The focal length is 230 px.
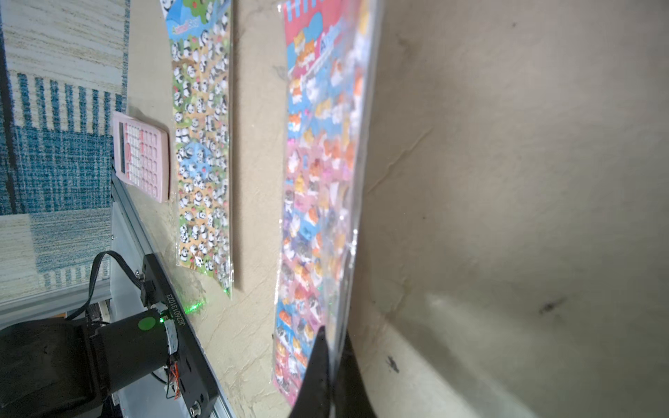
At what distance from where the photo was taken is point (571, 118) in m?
0.07

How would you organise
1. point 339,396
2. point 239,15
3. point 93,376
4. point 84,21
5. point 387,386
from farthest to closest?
point 84,21 > point 93,376 > point 239,15 > point 387,386 > point 339,396

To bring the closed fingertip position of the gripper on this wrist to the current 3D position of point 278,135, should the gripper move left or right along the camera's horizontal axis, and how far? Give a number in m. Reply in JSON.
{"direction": "left", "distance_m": 0.032}

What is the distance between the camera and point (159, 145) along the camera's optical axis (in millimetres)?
244

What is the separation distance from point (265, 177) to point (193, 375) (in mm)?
224

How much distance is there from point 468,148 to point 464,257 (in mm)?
37

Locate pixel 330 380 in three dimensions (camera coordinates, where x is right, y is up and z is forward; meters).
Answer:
(0.000, -0.048, 0.069)

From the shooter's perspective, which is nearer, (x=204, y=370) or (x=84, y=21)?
(x=204, y=370)

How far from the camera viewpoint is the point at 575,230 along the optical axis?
6.9 centimetres

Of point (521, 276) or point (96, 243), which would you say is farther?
point (96, 243)

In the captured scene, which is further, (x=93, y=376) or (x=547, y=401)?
(x=93, y=376)

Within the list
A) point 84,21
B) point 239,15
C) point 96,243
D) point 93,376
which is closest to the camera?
point 239,15

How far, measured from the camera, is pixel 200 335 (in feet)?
0.81

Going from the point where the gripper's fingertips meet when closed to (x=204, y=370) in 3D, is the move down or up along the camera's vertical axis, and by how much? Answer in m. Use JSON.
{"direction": "down", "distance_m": 0.104}

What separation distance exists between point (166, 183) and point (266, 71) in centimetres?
18.6

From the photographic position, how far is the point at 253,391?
0.620 ft

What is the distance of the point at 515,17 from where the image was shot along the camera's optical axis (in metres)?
0.07

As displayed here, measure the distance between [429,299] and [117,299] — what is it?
0.62m

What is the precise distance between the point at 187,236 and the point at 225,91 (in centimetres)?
13.5

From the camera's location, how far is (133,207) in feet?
1.19

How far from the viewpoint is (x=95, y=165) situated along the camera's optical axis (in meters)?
0.41

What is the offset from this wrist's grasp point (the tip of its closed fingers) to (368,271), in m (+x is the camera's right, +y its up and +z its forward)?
(0.018, 0.022, 0.018)

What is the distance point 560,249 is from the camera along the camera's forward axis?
2.80 inches

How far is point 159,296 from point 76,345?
79 mm

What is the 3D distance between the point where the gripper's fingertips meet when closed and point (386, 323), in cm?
3.0

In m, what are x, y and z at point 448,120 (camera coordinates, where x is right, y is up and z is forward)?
(0.044, 0.030, 0.087)

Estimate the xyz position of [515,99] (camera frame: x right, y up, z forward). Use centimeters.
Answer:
(5.9, 3.2, 7.5)
